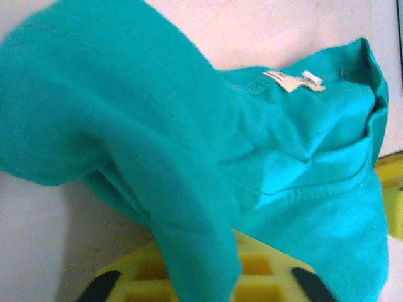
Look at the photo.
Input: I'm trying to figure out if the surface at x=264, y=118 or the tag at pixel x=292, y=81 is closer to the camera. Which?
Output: The surface at x=264, y=118.
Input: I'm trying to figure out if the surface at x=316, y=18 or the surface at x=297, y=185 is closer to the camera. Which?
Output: The surface at x=297, y=185.
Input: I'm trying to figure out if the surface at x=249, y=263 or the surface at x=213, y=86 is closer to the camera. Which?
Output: The surface at x=249, y=263.
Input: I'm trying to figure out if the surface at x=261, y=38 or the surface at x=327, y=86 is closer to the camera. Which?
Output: The surface at x=261, y=38.
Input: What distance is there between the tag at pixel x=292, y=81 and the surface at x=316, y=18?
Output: ~0.088 metres.
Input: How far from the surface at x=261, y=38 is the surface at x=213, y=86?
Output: ~0.068 metres.
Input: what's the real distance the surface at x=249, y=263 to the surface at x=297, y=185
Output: ~0.072 metres.
